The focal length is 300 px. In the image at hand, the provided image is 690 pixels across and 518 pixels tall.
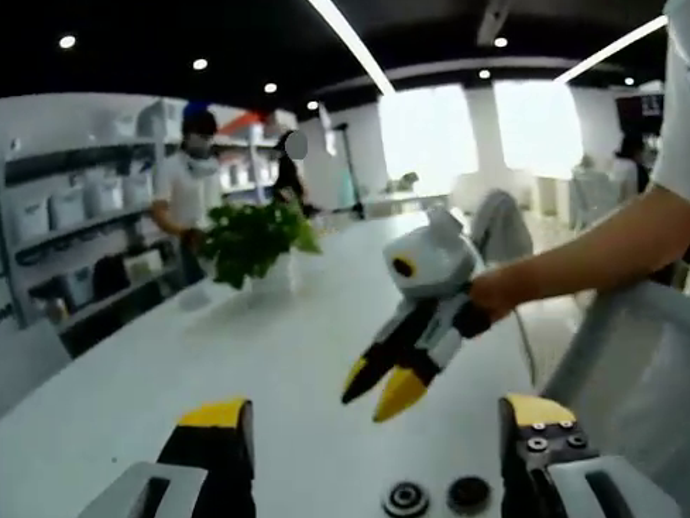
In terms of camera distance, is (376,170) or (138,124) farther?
(376,170)

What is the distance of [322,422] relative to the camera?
1.190 feet

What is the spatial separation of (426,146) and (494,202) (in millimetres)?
4235

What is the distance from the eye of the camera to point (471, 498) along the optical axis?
0.19 meters

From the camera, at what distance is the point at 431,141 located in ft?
15.36

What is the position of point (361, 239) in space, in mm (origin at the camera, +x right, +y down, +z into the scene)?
(82, -96, 1448)

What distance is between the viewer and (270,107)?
168.91 inches

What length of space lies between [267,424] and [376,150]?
5187mm

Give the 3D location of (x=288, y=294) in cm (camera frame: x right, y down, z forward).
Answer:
(-16.8, 10.4, 87.5)

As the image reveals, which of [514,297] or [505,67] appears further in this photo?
[505,67]

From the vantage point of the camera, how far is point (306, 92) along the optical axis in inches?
170.90

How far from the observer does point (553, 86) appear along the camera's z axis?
3574 millimetres

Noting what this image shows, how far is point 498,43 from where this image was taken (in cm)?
265.3

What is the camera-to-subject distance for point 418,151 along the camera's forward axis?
4.81 m

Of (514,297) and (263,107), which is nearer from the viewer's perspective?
(514,297)

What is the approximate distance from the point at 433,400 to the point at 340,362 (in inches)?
7.47

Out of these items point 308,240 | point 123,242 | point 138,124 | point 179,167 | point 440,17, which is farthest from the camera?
point 440,17

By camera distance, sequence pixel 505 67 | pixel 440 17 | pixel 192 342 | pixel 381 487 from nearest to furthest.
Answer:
1. pixel 381 487
2. pixel 192 342
3. pixel 440 17
4. pixel 505 67

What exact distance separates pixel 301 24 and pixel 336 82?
143.9 centimetres

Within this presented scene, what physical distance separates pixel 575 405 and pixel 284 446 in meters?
0.36

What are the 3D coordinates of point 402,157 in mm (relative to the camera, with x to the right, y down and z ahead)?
(979, -1761, 4914)

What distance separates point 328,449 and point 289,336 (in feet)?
1.10

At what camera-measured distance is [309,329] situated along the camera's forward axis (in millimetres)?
646
